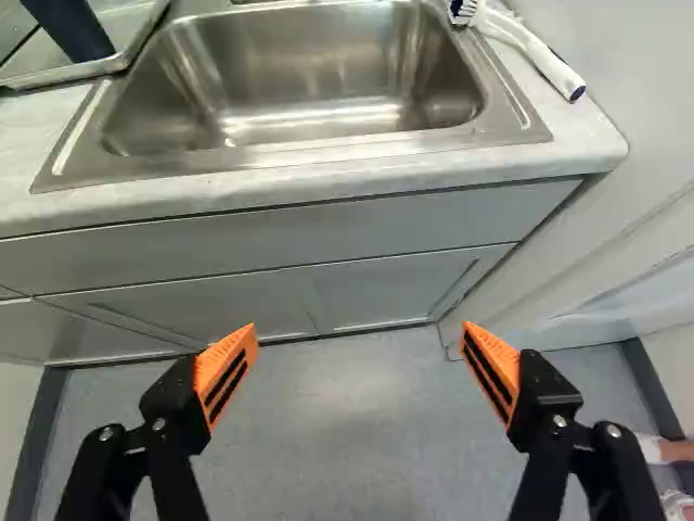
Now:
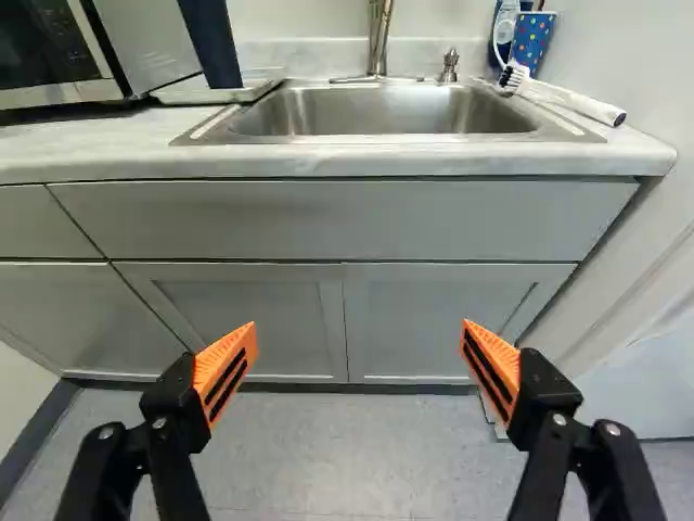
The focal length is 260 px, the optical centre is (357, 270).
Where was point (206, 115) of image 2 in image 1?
[70, 111]
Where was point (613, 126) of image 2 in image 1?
[569, 100]
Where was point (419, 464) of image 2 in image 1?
[386, 386]
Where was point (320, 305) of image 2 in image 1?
[273, 296]
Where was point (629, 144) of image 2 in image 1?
[576, 142]
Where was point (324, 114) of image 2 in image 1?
[235, 50]
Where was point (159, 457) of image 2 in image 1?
on the gripper
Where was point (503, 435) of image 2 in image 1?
[454, 357]
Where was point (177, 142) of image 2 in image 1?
[39, 186]
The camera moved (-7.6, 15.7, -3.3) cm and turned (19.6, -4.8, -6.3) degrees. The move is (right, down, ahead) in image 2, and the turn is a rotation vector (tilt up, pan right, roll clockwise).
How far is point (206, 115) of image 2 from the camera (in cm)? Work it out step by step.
Same point in image 1: (70, 111)
Lens distortion: too large to triangulate
Depth ≈ 47.9 cm
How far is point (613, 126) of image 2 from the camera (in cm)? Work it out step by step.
Same point in image 1: (569, 100)
Lens distortion: too large to triangulate
Depth ≈ 39.9 cm
